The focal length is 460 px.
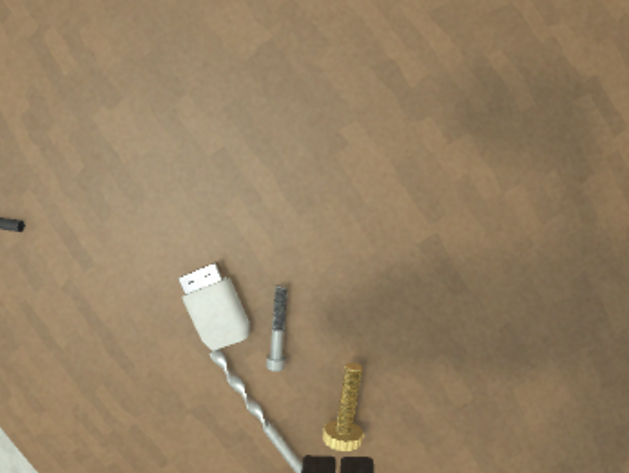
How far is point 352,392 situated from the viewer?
0.648ft

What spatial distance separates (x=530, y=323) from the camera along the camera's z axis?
19.7 centimetres

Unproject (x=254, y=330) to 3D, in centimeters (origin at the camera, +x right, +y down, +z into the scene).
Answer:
(-2.8, 4.4, 21.1)

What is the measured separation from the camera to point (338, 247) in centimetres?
20.1

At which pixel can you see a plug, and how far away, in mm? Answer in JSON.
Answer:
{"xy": [214, 307], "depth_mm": 201}

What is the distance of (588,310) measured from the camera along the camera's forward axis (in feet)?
0.632

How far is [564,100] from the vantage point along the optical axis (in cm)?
18.0

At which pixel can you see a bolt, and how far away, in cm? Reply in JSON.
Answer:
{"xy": [345, 428], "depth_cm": 20.0}

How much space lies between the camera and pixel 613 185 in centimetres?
18.3

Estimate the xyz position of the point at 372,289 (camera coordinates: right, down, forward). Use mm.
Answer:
(26, 23, 203)

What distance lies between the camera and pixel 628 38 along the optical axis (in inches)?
6.74

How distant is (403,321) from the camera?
0.203 m
